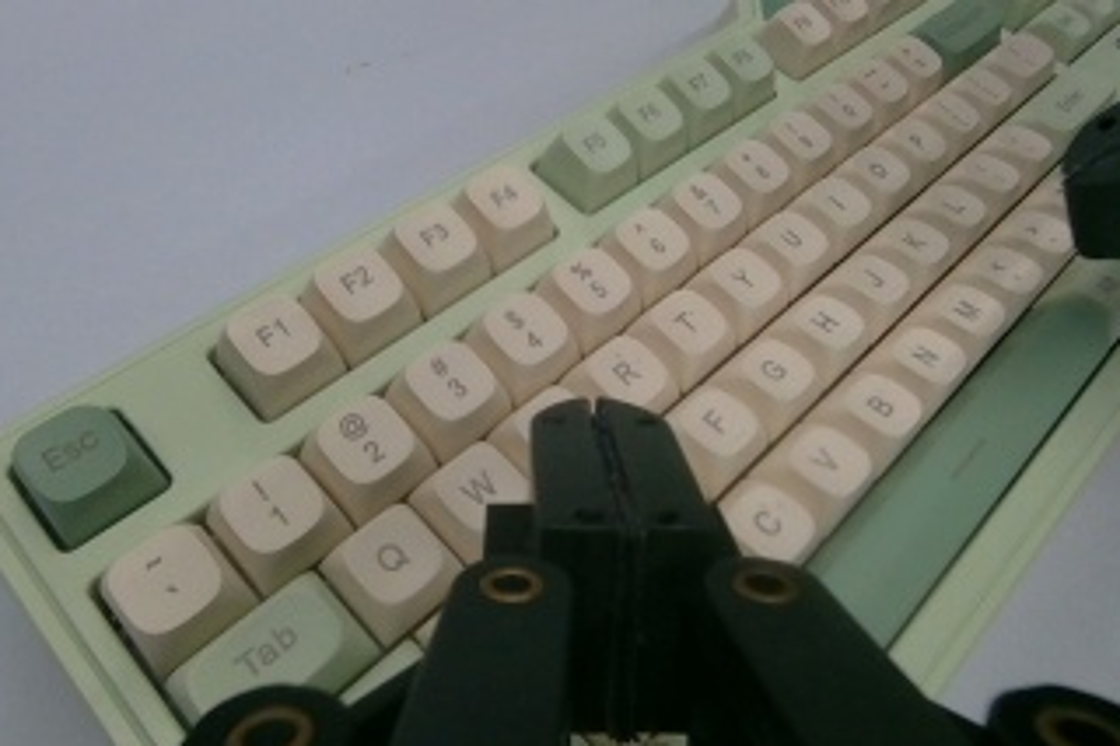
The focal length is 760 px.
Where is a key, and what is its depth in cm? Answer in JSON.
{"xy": [278, 520], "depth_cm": 12.2}
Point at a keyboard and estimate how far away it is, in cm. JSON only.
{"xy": [761, 253], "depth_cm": 17.1}
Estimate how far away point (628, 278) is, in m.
0.156
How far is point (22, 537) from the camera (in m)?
0.122
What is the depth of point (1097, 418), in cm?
16.0
